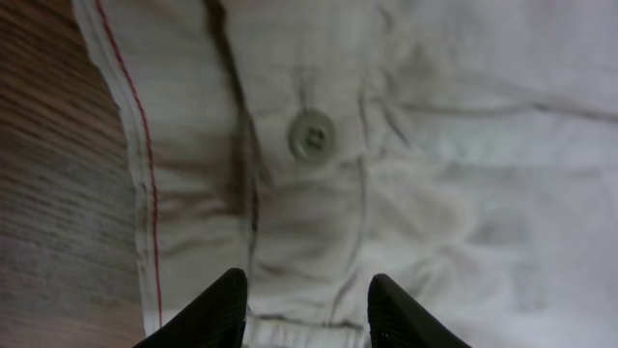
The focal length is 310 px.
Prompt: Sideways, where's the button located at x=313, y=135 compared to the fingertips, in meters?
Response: 0.002m to the right

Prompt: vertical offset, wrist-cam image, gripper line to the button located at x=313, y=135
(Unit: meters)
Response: 0.033m up

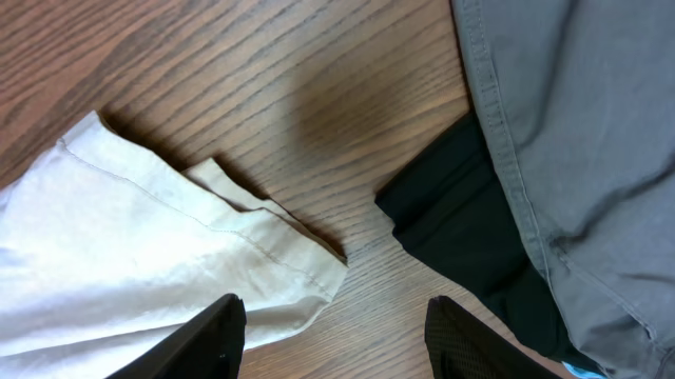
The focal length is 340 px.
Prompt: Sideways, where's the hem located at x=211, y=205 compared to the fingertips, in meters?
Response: 0.087m to the left

